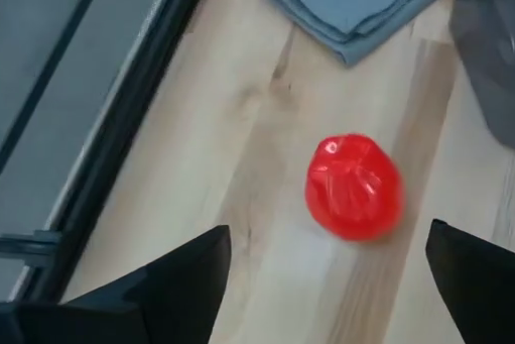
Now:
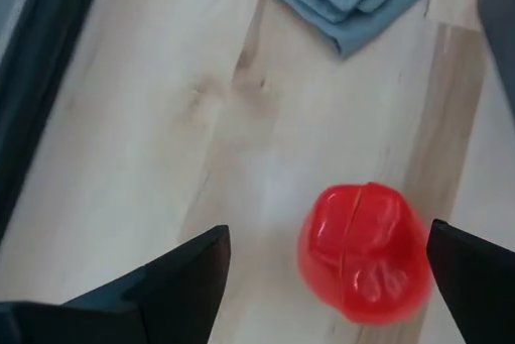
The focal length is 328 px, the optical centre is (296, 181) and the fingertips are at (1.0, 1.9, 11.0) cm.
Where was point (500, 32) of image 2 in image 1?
[467, 44]
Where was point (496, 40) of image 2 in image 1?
[464, 50]
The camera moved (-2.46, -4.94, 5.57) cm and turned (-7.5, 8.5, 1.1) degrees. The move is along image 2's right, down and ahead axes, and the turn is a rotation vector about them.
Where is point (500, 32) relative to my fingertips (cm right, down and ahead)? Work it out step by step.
Same point in image 1: (467, 44)
Lens distortion: small
With the camera's turn undone = (467, 44) rotated by (7.5, -8.5, -1.1) degrees = (415, -2)
Shift in x = 415 - 500 = -85 px
Pixels from centre = 415 - 296 = 119 px
Depth = (focal length * move right - pixels from centre * move ahead) / shift = (328 * (-2.46) - 119 * 5.57) / (-85) = (-806.88 - 662.83) / (-85) = -1469.71 / (-85) = 17.3 cm
Right of the camera = (x - centre x) * depth / focal length = (500 - 296) * 17.3 / 328 = 10.8 cm
Down from the camera = (y - centre y) * depth / focal length = (32 - 181) * 17.3 / 328 = -7.9 cm
Offset = (right, down, depth) - fingertips = (10.8, -7.9, 17.3) - (1.0, 1.9, 11.0) = (9.8, -9.8, 6.3) cm
Would closing now pinch that exact spot? no
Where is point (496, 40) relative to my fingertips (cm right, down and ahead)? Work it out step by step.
Same point in image 1: (464, 50)
Lens distortion: small
With the camera's turn undone = (464, 50) rotated by (7.5, -8.5, -1.1) degrees = (412, 5)
Shift in x = 412 - 496 = -84 px
Pixels from centre = 412 - 296 = 116 px
Depth = (focal length * move right - pixels from centre * move ahead) / shift = (328 * (-2.46) - 116 * 5.57) / (-84) = (-806.88 - 646.12) / (-84) = -1453 / (-84) = 17.3 cm
Right of the camera ≈ 10.7 cm
Down from the camera ≈ -7.5 cm
Offset = (right, down, depth) - fingertips = (10.7, -7.5, 17.3) - (1.0, 1.9, 11.0) = (9.7, -9.4, 6.3) cm
Would closing now pinch that exact spot? no
